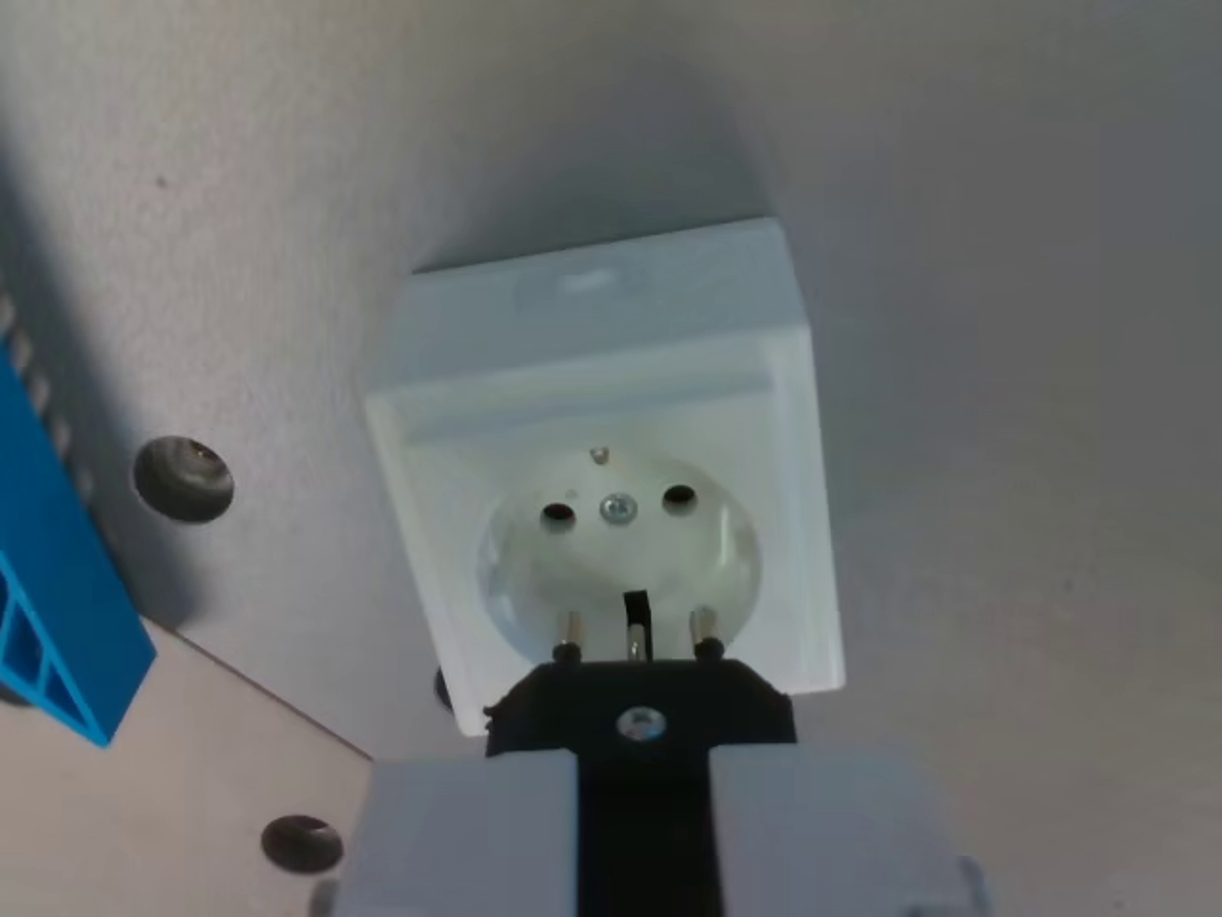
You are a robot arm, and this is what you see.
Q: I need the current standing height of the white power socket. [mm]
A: 50
